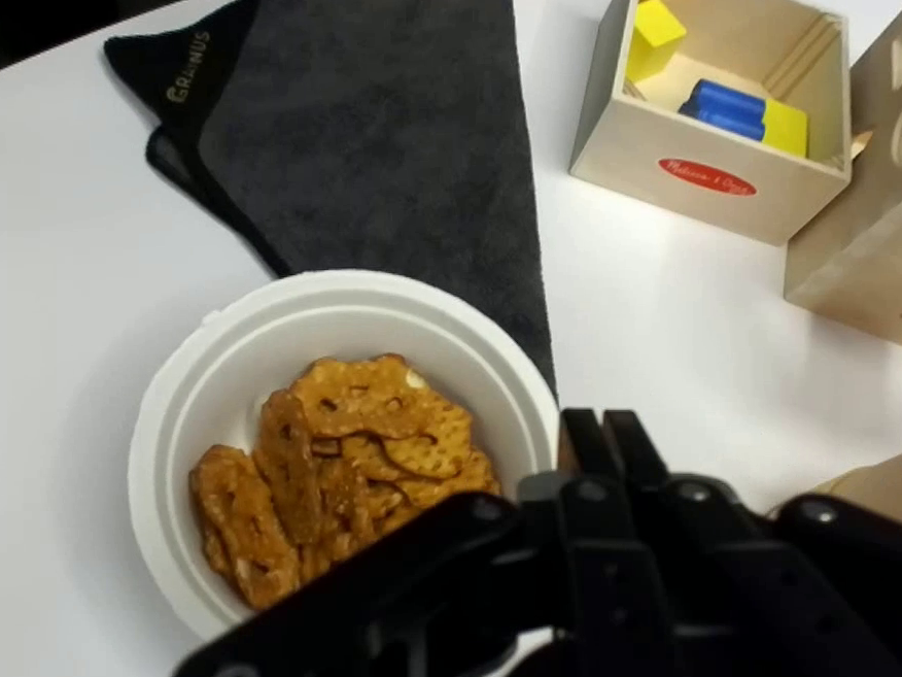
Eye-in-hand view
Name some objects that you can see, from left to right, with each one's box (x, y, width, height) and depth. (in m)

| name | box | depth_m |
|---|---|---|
| dark gray cloth | [105, 0, 448, 384] | 0.392 |
| white bowl | [129, 270, 429, 369] | 0.280 |
| small wooden box | [570, 0, 281, 245] | 0.390 |
| yellow block | [763, 99, 45, 59] | 0.435 |

